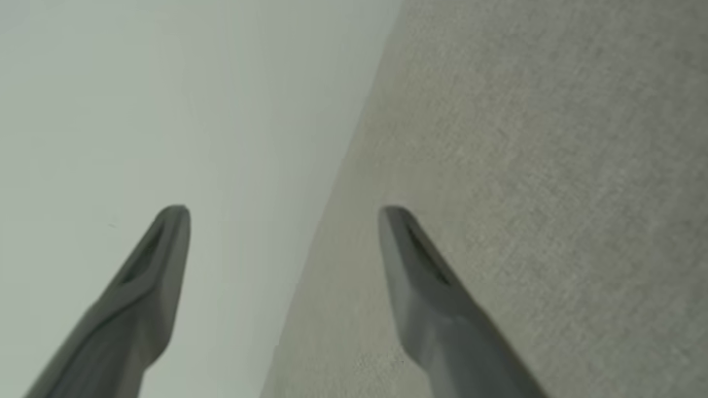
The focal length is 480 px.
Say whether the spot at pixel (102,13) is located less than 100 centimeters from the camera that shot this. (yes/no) Yes.
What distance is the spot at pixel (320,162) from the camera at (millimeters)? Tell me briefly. The depth of the spot at pixel (320,162) is 675 millimeters.
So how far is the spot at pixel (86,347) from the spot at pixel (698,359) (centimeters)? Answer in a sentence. The straight-line distance between the spot at pixel (86,347) and the spot at pixel (698,359) is 15.1 centimeters.
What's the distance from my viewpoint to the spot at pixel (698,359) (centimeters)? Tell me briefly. The depth of the spot at pixel (698,359) is 13.9 centimeters.
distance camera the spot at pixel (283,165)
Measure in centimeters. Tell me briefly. The spot at pixel (283,165) sits 66.6 centimeters from the camera.
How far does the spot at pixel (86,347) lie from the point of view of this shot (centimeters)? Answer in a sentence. The camera is separated from the spot at pixel (86,347) by 6.9 centimeters.
